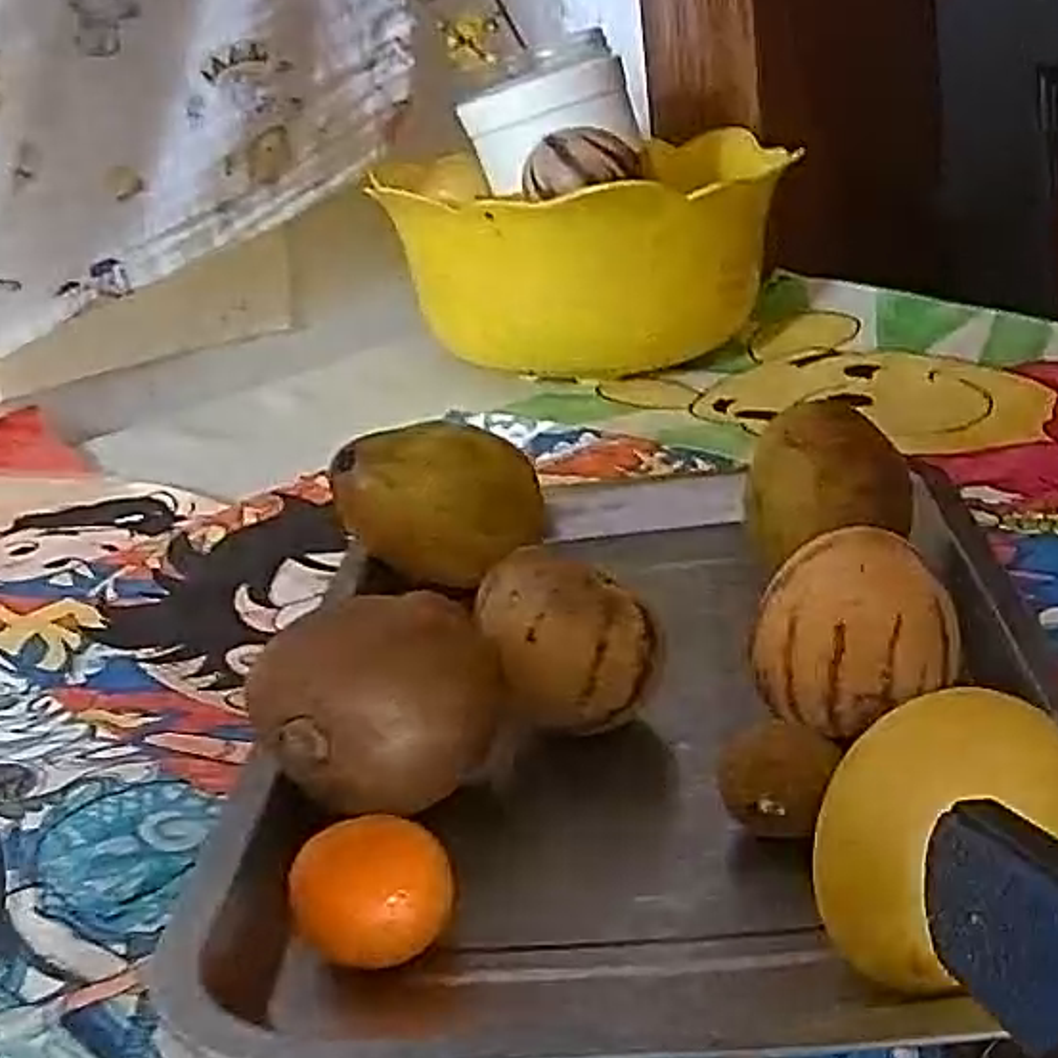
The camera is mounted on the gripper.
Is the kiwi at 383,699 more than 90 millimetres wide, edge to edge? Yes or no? No.
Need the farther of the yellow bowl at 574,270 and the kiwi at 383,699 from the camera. The yellow bowl.
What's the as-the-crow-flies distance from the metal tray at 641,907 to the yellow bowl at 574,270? 386 millimetres.
